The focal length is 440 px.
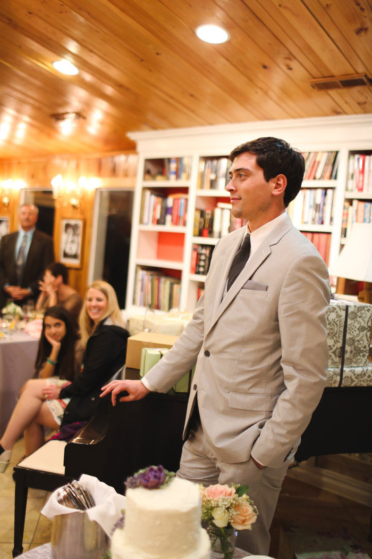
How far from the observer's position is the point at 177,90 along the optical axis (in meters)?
3.14

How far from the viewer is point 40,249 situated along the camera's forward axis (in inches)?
212

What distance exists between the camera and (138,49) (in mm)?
2551

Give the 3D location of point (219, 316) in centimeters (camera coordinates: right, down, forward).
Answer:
(10, 12, 139)

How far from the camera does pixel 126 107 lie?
3602mm

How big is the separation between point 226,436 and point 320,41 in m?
1.99

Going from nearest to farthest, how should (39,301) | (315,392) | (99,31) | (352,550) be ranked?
1. (315,392)
2. (352,550)
3. (99,31)
4. (39,301)

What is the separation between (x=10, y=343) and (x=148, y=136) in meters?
2.33

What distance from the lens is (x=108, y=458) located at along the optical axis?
183 cm

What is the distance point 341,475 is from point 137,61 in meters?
3.07

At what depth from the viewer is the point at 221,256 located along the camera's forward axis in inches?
62.0

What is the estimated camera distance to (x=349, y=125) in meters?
3.30

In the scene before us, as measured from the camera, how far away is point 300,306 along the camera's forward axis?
1.24 m

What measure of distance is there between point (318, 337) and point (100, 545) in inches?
29.6

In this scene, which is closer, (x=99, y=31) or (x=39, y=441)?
(x=99, y=31)

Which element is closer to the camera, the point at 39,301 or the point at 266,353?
the point at 266,353

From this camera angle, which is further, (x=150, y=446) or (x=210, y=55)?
(x=210, y=55)

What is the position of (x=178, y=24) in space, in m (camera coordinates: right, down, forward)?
(-0.04, -1.28, 2.23)

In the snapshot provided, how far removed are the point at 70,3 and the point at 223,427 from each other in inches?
81.4

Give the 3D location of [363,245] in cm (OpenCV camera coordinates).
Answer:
(99, -19, 246)

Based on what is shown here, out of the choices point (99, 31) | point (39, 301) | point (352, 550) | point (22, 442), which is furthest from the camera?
point (39, 301)

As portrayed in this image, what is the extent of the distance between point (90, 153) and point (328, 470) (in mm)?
4540

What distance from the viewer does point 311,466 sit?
3227 mm
